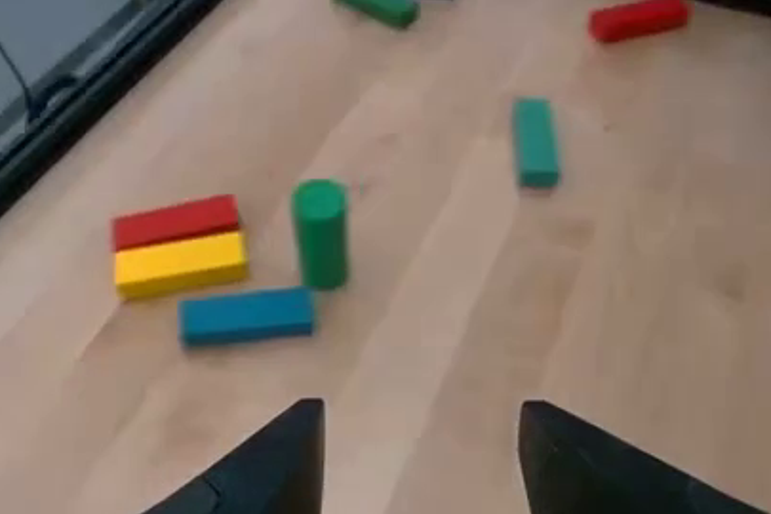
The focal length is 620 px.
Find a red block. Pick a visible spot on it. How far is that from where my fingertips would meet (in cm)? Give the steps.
Where the fingertips would meet: at (421, 437), depth ≈ 11.0 cm
Red block: at (200, 217), depth ≈ 37.2 cm
Ahead = object depth − fingertip depth = 37.2 − 11.0 = 26.2 cm
Right of the fingertips ≈ -10.9 cm
Down from the fingertips ≈ -8.7 cm
Total distance = √(ahead² + right² + down²) = √(26.2² + (-10.9)² + (-8.7)²) = 29.7 cm
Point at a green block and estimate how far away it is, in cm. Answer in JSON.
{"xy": [532, 113], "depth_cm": 42.5}
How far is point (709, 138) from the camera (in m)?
0.428
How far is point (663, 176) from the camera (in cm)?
40.9
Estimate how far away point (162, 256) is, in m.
0.358
